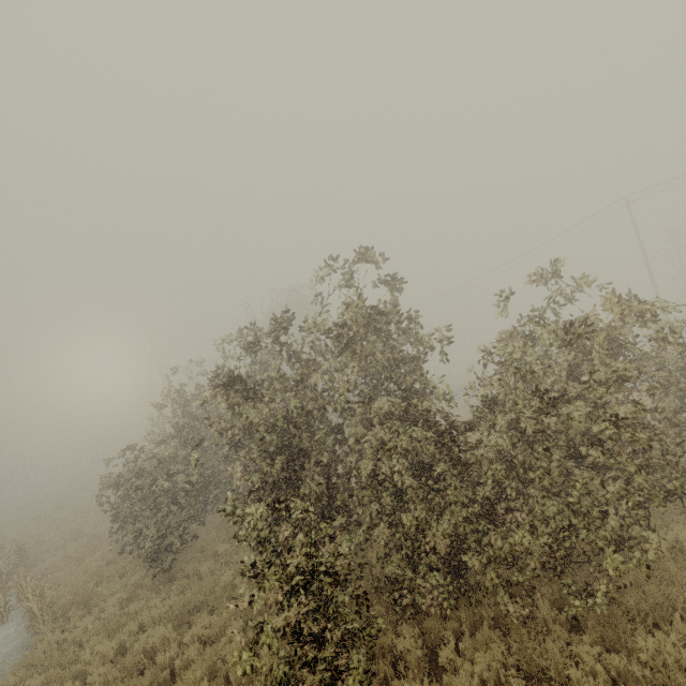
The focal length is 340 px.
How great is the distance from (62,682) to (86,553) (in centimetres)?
897

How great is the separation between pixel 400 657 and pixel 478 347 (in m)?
6.14

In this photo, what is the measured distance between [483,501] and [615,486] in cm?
204

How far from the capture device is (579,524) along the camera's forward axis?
577cm

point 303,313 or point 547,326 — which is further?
point 303,313

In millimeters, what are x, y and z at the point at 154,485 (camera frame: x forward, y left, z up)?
(11398, 6251, -4720)

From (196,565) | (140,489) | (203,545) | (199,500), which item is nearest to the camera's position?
(196,565)

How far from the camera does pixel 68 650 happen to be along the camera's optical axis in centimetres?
812

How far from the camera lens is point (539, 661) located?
4.90 metres

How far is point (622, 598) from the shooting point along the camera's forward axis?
228 inches

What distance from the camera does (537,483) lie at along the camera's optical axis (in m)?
6.05

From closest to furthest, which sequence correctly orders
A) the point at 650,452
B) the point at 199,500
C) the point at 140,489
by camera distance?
the point at 650,452 < the point at 140,489 < the point at 199,500

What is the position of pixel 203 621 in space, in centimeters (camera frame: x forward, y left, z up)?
(812, 331, -658)

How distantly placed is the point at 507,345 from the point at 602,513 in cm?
337

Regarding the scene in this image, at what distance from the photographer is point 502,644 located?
5141 millimetres

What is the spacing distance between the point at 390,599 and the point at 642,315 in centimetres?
679

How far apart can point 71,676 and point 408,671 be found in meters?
7.65

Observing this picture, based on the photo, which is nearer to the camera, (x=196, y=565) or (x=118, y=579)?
(x=196, y=565)

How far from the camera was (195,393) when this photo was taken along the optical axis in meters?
16.1

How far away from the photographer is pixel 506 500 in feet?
22.0

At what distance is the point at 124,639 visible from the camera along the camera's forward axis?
8.22 metres

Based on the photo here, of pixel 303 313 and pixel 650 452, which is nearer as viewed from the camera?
pixel 650 452
